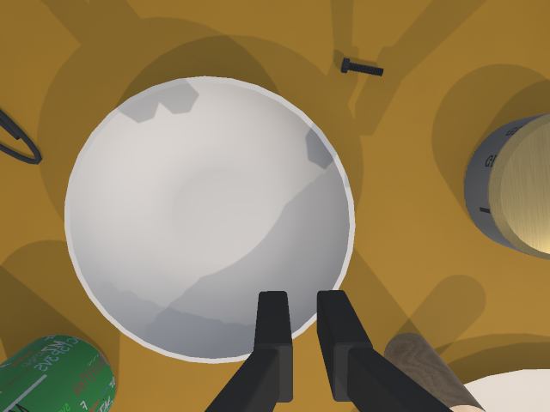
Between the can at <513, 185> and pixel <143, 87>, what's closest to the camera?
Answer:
The can at <513, 185>.
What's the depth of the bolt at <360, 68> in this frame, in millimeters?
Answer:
Somewhere near 213 millimeters.
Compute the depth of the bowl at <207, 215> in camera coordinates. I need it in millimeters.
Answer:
The bowl at <207, 215> sits about 227 millimeters away.
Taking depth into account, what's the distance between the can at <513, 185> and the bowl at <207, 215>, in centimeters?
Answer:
About 18.1 centimeters, straight-line.
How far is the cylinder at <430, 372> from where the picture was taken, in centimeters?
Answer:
It's roughly 19.5 centimeters from the lens.
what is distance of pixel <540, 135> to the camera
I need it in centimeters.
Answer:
That's 18.8 centimeters.
